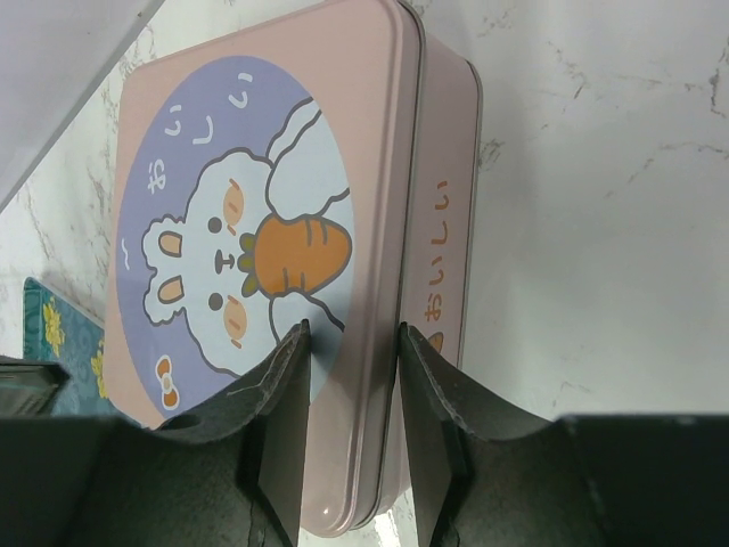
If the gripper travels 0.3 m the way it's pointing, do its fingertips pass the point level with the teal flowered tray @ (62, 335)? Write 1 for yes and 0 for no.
1

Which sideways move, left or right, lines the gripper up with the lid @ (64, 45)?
left

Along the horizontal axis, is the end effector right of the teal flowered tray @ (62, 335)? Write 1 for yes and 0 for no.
1

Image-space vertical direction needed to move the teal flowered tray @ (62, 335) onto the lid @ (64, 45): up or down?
up

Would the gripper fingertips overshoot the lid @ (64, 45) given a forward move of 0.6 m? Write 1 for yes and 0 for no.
1

